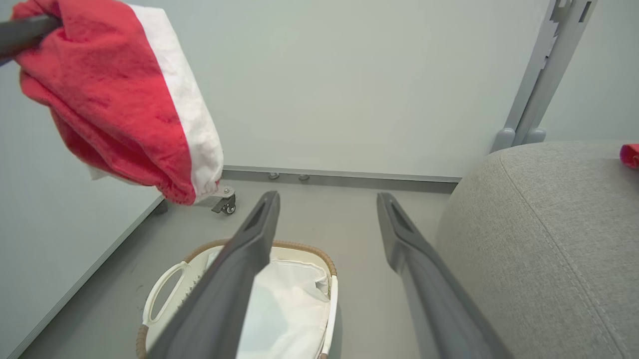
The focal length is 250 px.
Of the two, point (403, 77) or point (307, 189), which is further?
point (307, 189)

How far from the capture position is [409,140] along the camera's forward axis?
64.6 cm

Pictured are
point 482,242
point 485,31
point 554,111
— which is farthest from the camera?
point 554,111

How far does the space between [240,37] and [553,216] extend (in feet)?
2.126

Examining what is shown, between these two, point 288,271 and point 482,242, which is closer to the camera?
point 482,242

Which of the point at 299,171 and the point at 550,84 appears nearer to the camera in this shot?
the point at 550,84

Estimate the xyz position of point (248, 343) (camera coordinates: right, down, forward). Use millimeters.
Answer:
(-121, 283, 414)

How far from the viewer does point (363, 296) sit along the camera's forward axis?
0.523 meters

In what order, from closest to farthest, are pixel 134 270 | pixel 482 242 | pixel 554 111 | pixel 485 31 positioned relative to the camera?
pixel 482 242
pixel 485 31
pixel 554 111
pixel 134 270

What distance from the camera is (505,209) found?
28.9cm

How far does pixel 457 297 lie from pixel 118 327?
714 millimetres

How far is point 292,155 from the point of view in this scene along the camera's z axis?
748 mm

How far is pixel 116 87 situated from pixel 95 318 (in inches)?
25.98

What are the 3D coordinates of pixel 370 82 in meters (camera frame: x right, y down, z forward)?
(0.120, -0.229, 0.574)

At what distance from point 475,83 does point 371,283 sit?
0.502m

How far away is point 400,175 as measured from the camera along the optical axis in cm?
71.8

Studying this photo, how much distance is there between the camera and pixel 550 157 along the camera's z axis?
11.95 inches

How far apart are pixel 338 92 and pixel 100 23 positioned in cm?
51.1

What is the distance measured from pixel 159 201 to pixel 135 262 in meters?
0.174

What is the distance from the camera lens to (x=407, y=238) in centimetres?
8.2

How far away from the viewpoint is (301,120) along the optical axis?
0.669 meters

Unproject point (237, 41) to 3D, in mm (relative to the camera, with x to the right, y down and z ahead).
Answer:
(-192, -326, 570)

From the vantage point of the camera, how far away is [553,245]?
0.228m
